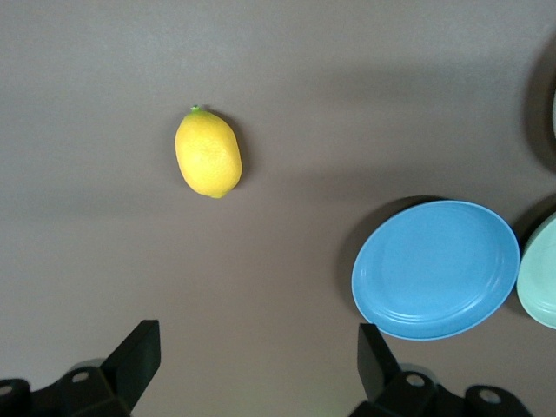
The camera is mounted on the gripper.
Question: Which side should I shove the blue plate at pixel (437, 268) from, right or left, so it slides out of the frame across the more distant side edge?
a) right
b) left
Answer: a)

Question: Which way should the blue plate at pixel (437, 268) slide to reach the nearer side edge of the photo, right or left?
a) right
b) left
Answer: a)

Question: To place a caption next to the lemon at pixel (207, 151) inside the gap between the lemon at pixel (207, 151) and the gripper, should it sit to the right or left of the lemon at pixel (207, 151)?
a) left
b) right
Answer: b)

